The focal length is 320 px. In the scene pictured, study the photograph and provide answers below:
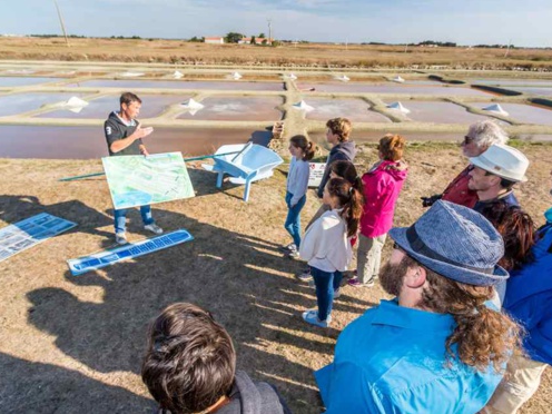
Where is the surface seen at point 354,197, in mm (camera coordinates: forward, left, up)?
(3735, -941, 114)

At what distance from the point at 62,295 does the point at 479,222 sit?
18.0ft

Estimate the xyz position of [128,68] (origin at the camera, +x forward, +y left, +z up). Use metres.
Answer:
(39.59, 18.08, 17.07)

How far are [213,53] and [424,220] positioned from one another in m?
65.1

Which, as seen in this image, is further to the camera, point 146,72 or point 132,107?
point 146,72

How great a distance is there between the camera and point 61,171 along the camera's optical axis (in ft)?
29.3

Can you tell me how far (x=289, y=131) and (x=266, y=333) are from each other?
37.2 ft

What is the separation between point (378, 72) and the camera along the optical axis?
41.7 meters

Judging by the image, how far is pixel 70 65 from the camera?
4210 cm

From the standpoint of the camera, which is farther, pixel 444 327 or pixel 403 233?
pixel 403 233

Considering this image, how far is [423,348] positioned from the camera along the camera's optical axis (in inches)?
57.4

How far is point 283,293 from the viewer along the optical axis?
16.6 ft

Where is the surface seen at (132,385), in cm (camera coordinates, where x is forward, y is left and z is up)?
(361, 160, -201)

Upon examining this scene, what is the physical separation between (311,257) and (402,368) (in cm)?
254

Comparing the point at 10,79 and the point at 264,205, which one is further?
the point at 10,79

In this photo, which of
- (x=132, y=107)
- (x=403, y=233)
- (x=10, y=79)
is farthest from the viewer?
(x=10, y=79)

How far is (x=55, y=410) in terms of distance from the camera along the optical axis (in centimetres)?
335

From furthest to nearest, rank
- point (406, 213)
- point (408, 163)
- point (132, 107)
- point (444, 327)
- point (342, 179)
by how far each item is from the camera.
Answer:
point (408, 163) > point (406, 213) > point (132, 107) > point (342, 179) > point (444, 327)

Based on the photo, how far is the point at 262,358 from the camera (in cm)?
396

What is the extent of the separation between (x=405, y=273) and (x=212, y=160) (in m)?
9.31

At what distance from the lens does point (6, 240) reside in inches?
236

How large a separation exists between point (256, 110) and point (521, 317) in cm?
1868

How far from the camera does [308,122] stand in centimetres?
1603
